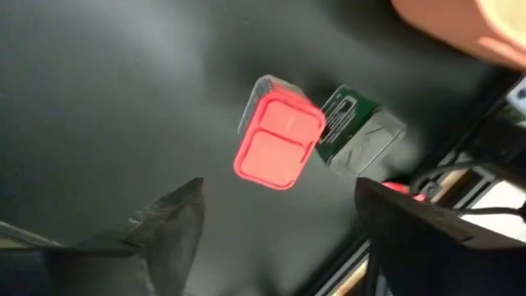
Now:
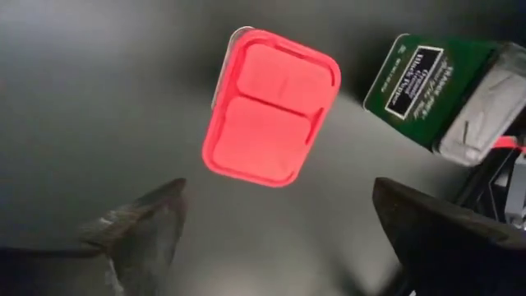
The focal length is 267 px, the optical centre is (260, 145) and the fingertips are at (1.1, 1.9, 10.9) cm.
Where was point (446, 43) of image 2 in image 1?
[359, 98]
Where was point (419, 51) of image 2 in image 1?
[345, 99]
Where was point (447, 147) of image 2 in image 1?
[334, 165]
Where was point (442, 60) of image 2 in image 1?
[353, 108]
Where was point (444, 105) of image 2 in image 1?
[341, 137]
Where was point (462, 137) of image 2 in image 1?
[346, 161]
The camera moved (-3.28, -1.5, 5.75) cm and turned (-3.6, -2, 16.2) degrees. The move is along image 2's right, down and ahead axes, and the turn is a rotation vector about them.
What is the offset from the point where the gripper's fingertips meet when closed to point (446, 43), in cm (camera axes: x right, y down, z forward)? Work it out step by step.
In image 1: (359, 98)
Lens distortion: small
Without the rotation = (359, 98) rotated by (3.6, 2, -16.2) degrees = (351, 52)
Disparity in x = 351 - 446 = -95 px
Pixels from centre = 351 - 260 = 91 px
Depth = (focal length * move right - pixels from centre * move ahead) / disparity = (267 * (-3.28) - 91 * 5.75) / (-95) = (-875.76 - 523.25) / (-95) = -1399.01 / (-95) = 14.7 cm
Right of the camera ≈ 10.4 cm
Down from the camera ≈ -5.7 cm
From the fingertips = (right, down, depth) - fingertips = (10.4, -5.7, 14.7) - (1.1, 1.9, 10.9) = (9.3, -7.6, 3.8) cm
Between the fingers? no
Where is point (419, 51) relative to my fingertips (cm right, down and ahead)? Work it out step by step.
In image 1: (345, 99)
Lens distortion: small
Without the rotation = (345, 99) rotated by (3.6, 2, -16.2) degrees = (338, 57)
Disparity in x = 338 - 419 = -81 px
Pixels from centre = 338 - 260 = 78 px
Depth = (focal length * move right - pixels from centre * move ahead) / disparity = (267 * (-3.28) - 78 * 5.75) / (-81) = (-875.76 - 448.5) / (-81) = -1324.26 / (-81) = 16.3 cm
Right of the camera = (x - centre x) * depth / focal length = (419 - 260) * 16.3 / 267 = 9.7 cm
Down from the camera = (y - centre y) * depth / focal length = (51 - 145) * 16.3 / 267 = -5.7 cm
From the fingertips = (right, down, depth) - fingertips = (9.7, -5.7, 16.3) - (1.1, 1.9, 10.9) = (8.6, -7.6, 5.4) cm
Between the fingers? no
